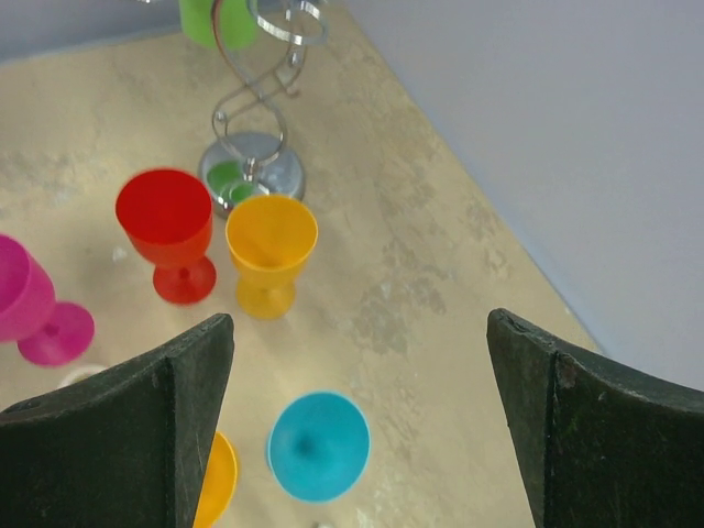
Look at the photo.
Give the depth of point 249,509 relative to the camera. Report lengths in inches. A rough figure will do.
Roughly 18 inches.
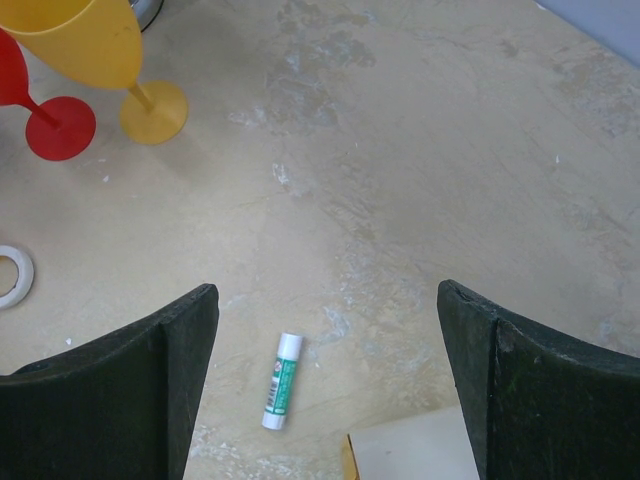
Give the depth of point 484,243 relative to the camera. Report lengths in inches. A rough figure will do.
Roughly 15 inches.
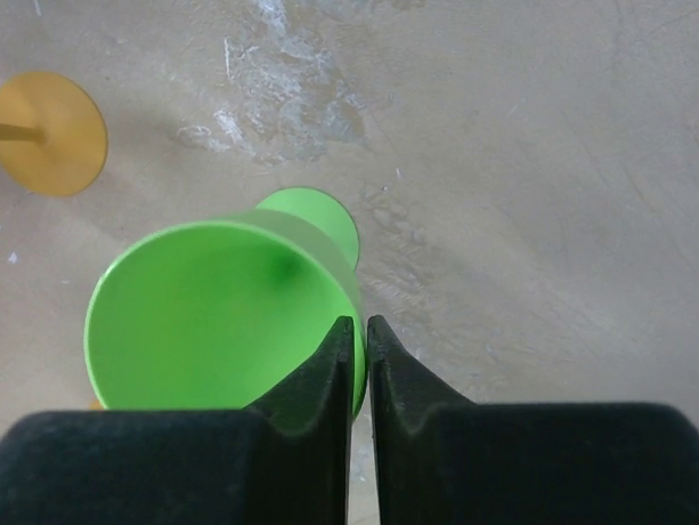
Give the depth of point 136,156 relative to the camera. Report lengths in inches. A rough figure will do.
Roughly 11 inches.
